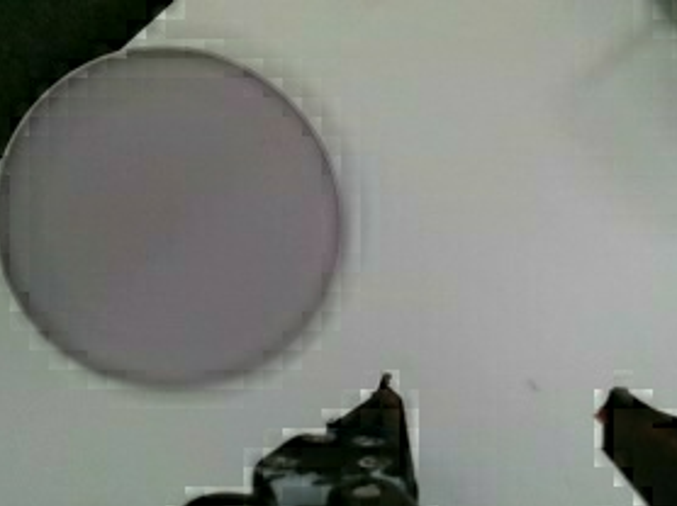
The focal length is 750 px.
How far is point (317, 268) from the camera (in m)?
0.520
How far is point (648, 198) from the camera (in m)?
0.546
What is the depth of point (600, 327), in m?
0.543
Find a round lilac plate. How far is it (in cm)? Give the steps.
Location: (166, 212)
Opposite edges: (169, 49), (169, 383)
Apparent size = 383 - 49 = 334 px
True size ~ 22.4 cm
Distance from the camera = focal length * true size / apparent size = 750 * 22.4 / 334 = 50.3 cm
